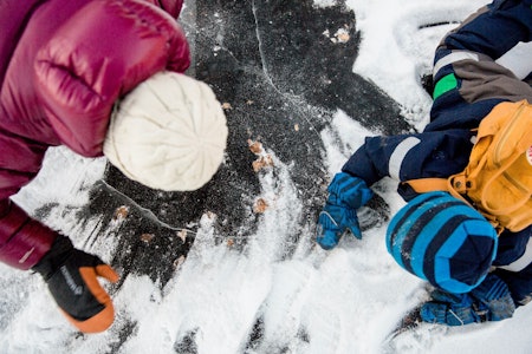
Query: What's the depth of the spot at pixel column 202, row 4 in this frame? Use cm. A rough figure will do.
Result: 183 centimeters
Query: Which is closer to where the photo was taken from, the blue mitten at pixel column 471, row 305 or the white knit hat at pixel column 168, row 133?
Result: The white knit hat
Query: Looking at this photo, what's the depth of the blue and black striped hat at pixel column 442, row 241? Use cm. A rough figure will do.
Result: 130 centimeters
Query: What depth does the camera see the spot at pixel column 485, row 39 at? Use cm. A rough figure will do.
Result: 165 centimeters
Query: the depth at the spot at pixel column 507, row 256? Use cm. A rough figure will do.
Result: 148 centimeters
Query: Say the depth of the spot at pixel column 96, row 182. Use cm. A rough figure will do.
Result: 165 centimeters
